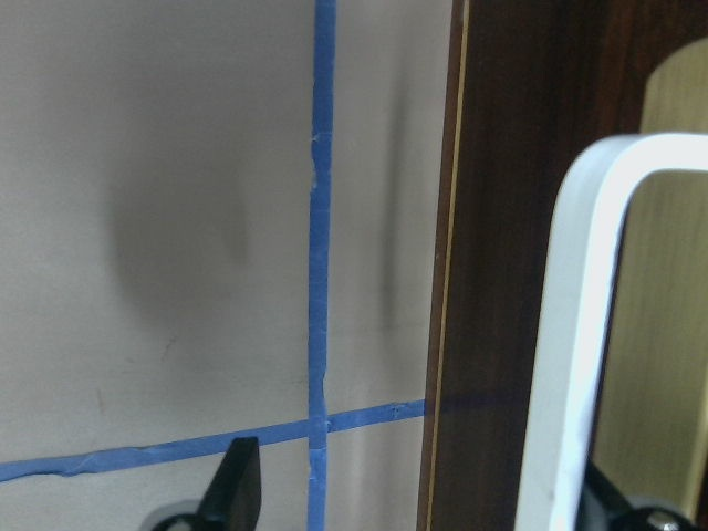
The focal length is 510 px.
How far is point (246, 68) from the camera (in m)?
0.22
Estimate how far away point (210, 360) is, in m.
0.24
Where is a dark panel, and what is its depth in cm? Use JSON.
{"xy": [498, 220], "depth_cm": 22.6}
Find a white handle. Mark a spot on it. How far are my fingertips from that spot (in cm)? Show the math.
Where the fingertips would meet: pixel (396, 451), depth ~ 16.0 cm
White handle: pixel (575, 333), depth ~ 12.9 cm
Ahead = object depth - fingertip depth = 12.9 - 16.0 = -3.1 cm
Right of the fingertips ~ 4.2 cm
Down from the fingertips ~ -4.1 cm
Straight-line distance = sqrt(ahead**2 + right**2 + down**2) = sqrt((-3.1)**2 + 4.2**2 + (-4.1)**2) = 6.6 cm
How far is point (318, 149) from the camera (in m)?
0.24
